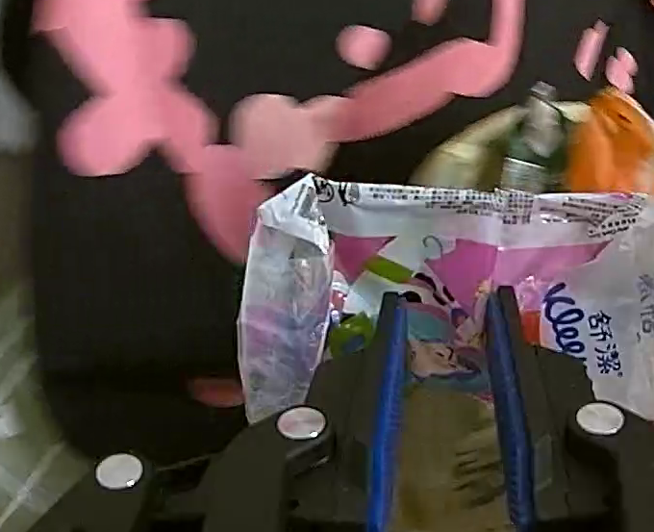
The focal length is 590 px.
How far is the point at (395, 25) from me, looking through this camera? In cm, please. 26.1
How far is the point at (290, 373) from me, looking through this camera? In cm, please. 13.1
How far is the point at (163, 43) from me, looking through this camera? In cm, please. 21.0
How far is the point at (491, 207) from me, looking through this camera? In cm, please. 13.1
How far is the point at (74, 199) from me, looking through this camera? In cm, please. 19.4
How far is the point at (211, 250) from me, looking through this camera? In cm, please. 24.7
